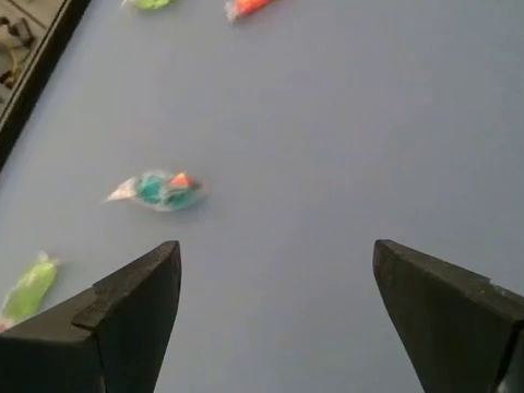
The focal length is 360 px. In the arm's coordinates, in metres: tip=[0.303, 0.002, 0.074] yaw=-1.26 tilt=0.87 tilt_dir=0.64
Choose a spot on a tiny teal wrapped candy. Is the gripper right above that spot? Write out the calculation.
Tiny teal wrapped candy: at (155, 190)
Going straight down, the gripper lands at: (322, 306)
Gap right in the picture ≈ -0.098 m
Gap up in the picture ≈ 0.077 m
Picture right, in the arm's axes = (cos(yaw), sin(yaw)) = (cos(-1.26), sin(-1.26)) = (0.306, -0.952)
Picture up, in the arm's axes = (-sin(yaw), cos(yaw)) = (0.952, 0.306)
Move = gap right × picture right + gap up × picture up = -0.098 × (0.306, -0.952) + 0.077 × (0.952, 0.306) = (0.043, 0.117) m
Goal = tip + move = (0.303, 0.002) + (0.043, 0.117) = (0.346, 0.119) m
Distance to move = √(0.043² + 0.117²) = 0.125 m
Lined up (within 0.02 m)? 0.125 ≥ 0.02, so no
